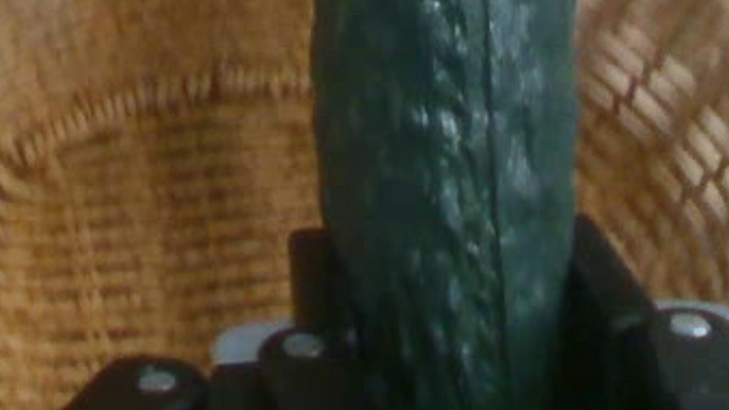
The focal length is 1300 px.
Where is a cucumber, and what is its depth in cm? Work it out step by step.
Pixel: (449, 61)
Endpoints: (313, 33), (572, 31)
Apparent size = sqrt((572 - 313)**2 + (33 - 31)**2) = 259 px
Real size ~ 3.0 cm
Depth = focal length * real size / apparent size = 1300 * 3.0 / 259 = 15.1 cm
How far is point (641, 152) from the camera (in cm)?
25.9
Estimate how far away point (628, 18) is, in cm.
25.0
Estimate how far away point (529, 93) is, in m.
0.149
